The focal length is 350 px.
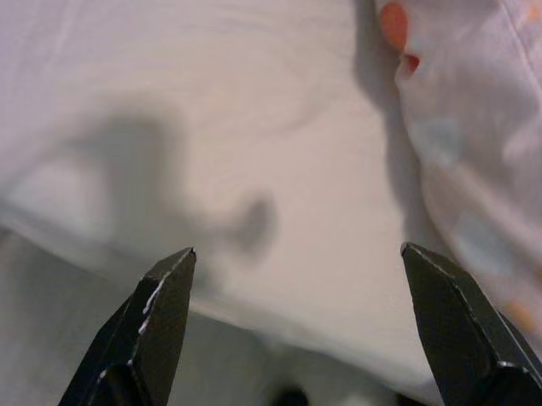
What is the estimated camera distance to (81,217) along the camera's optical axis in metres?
0.24

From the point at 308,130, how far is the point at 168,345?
194 millimetres

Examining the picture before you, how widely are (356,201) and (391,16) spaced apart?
0.509ft

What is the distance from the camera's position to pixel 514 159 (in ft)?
0.63

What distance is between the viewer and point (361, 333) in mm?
227

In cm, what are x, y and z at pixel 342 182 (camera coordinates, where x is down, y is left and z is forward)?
(-1.4, -5.0, 24.3)

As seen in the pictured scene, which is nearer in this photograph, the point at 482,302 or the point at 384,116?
the point at 482,302

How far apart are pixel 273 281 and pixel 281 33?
7.33 inches

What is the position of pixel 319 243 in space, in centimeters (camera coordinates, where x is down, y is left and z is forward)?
(2.7, -3.3, 23.5)

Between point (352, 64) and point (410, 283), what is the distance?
0.21 meters

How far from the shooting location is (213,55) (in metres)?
0.26

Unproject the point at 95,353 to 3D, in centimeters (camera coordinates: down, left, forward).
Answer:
(3.0, 3.5, 6.8)

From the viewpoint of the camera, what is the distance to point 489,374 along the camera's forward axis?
2.62 inches

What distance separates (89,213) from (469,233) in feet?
0.84

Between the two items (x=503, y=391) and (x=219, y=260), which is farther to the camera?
(x=219, y=260)

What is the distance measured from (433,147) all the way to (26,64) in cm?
30.4

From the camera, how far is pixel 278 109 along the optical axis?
0.25 m

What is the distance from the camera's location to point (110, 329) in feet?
0.24

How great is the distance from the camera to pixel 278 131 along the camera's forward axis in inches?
9.83

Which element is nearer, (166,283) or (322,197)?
(166,283)

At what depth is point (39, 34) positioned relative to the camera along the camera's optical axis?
263 mm

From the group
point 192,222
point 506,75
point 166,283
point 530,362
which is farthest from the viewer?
point 192,222

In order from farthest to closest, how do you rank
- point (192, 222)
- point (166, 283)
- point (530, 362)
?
point (192, 222)
point (166, 283)
point (530, 362)
